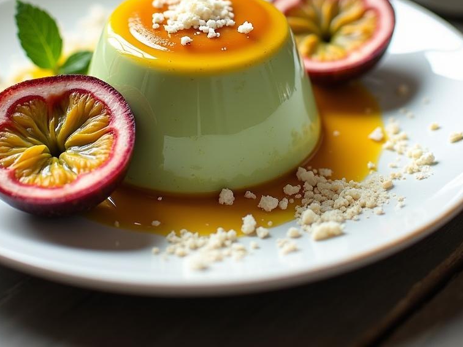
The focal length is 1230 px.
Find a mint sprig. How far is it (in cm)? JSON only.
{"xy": [46, 41], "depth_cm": 46.0}
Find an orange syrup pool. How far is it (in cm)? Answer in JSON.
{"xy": [209, 214], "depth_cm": 40.3}
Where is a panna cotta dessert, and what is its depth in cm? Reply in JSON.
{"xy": [207, 89], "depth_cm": 41.3}
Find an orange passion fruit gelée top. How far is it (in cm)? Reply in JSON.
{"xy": [201, 45], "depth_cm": 42.2}
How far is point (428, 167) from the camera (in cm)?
41.3
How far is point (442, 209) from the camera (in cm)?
37.9
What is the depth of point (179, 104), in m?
0.414
